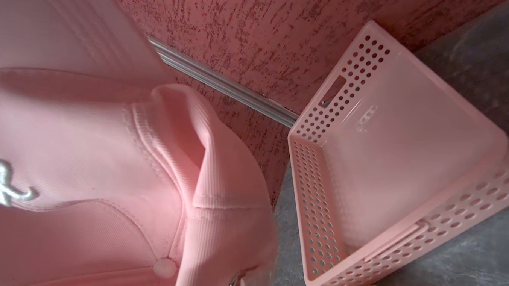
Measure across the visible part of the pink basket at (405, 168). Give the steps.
True size ≈ 25.7 cm
Edge pixels: (305, 278), (461, 96)
Size in the image = √((461 - 305)² + (278 - 96)²) = 240 px
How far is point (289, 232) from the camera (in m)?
0.585
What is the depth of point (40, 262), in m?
0.152
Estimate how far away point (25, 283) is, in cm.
14.8
